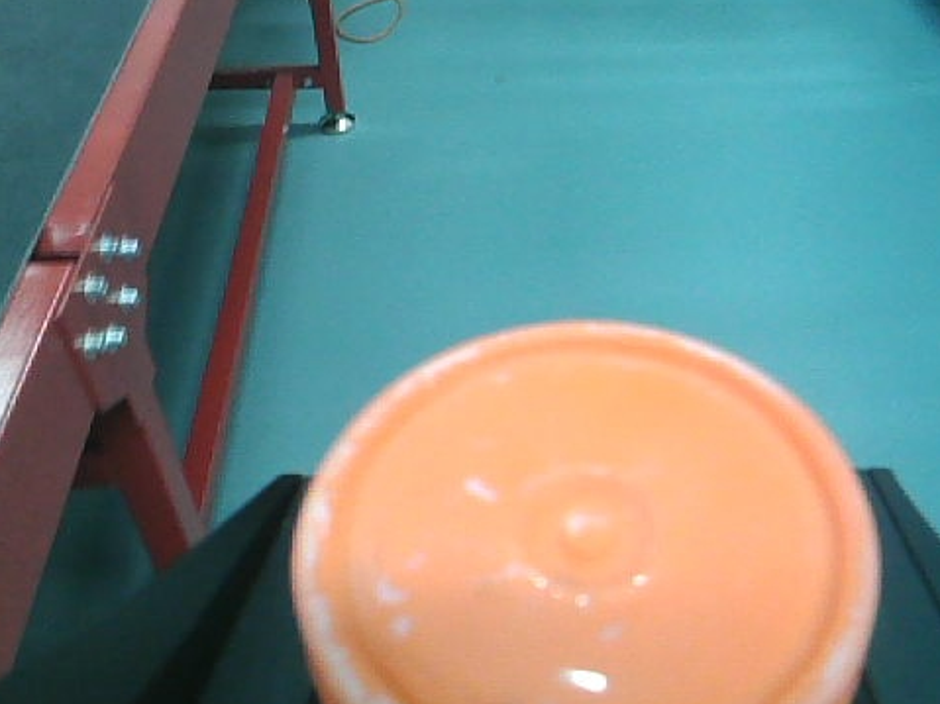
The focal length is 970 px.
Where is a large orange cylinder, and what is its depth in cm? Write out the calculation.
Location: (587, 536)
Endpoints: (295, 547), (878, 547)
Span in the image = 878 - 295 = 583 px
Actual span ≈ 5.2 cm
Depth = focal length * actual span / span in the image = 970 * 5.2 / 583 = 8.7 cm
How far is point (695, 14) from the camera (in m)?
2.483
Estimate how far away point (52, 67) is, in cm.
84.1
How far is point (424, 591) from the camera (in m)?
0.084
